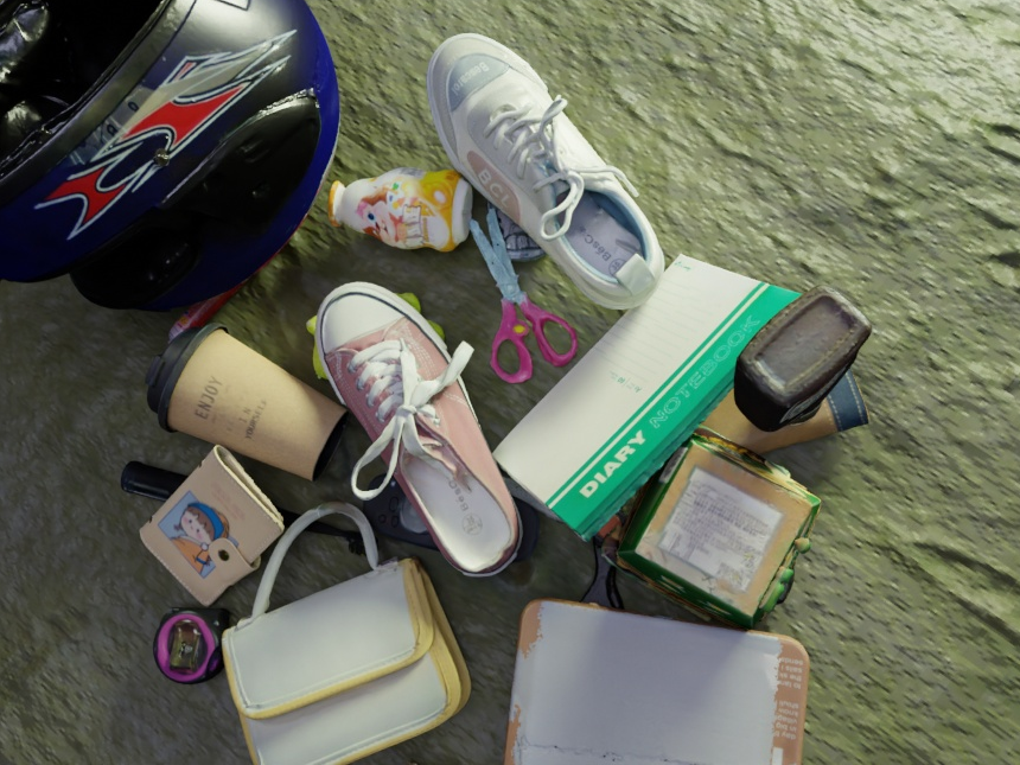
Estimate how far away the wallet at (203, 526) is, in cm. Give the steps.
Opposite edges: (167, 571), (257, 486)
Physical size across the view ≈ 9.4 cm
Apparent size = √((257 − 167)² + (571 − 486)²) = 124 px
Focal length ≈ 1090 px
Depth = focal length × physical size / apparent size = 1090 × 9.4 / 124 = 82.6 cm
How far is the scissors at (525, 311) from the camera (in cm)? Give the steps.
Opposite edges: (470, 221), (566, 365)
Physical size across the view ≈ 13.0 cm
Apparent size = √((566 − 470)² + (365 − 221)²) = 173 px
Depth = focal length × physical size / apparent size = 1090 × 13.0 / 173 = 81.9 cm
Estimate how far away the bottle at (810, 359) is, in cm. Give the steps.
Opposite edges: (845, 297), (748, 420)
Physical size across the view ≈ 9.5 cm
Apparent size = √((845 − 748)² + (420 − 297)²) = 157 px
Depth = focal length × physical size / apparent size = 1090 × 9.5 / 157 = 66.0 cm
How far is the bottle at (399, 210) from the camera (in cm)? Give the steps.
Opposite edges: (328, 204), (470, 212)
Physical size across the view ≈ 11.1 cm
Apparent size = √((470 − 328)² + (212 − 204)²) = 142 px
Depth = focal length × physical size / apparent size = 1090 × 11.1 / 142 = 85.2 cm
